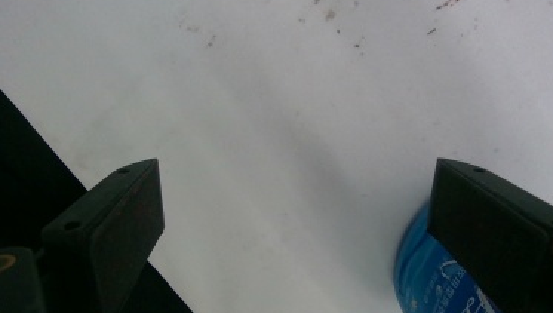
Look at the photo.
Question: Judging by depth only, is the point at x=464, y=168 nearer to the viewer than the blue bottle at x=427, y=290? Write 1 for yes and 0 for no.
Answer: 1

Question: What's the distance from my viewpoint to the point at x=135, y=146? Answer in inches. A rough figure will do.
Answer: 8 in

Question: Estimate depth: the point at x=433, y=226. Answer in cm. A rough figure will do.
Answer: 10 cm

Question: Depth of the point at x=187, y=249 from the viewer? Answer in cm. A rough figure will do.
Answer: 22 cm

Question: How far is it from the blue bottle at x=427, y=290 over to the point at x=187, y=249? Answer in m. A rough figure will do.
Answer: 0.15 m

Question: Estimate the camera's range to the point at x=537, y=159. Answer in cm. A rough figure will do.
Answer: 20 cm

